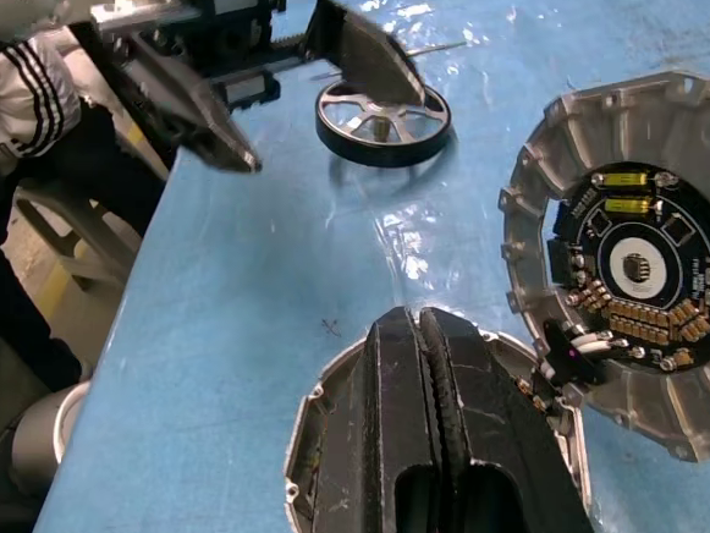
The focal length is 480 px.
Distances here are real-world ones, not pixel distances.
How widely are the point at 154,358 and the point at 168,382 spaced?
2.0 centimetres

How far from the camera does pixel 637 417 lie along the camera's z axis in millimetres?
130

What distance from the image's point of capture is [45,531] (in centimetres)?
20.1

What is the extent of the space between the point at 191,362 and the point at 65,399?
3.91 inches

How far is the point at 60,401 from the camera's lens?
0.289m

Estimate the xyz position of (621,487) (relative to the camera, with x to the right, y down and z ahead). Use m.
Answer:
(0.092, 0.076, 0.163)

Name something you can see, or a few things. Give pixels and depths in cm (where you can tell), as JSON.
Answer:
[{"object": "striped white-and-black garment", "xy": [18, 81]}, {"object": "spoked rotor", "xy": [384, 120], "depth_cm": 31.7}]

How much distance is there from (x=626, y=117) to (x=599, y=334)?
2.47 inches

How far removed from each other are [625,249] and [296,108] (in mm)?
313

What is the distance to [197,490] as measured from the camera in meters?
0.197

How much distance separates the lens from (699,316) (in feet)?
0.365

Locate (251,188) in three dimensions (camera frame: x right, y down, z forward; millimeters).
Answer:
(-71, -53, 334)

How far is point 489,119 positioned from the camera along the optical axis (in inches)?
12.72

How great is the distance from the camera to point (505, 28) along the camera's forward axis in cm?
40.0

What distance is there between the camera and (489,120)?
32.2 centimetres

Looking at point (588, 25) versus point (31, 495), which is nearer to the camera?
point (31, 495)

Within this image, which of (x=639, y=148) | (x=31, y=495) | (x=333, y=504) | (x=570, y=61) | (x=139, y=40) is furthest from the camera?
(x=570, y=61)

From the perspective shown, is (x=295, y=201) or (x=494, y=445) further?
(x=295, y=201)
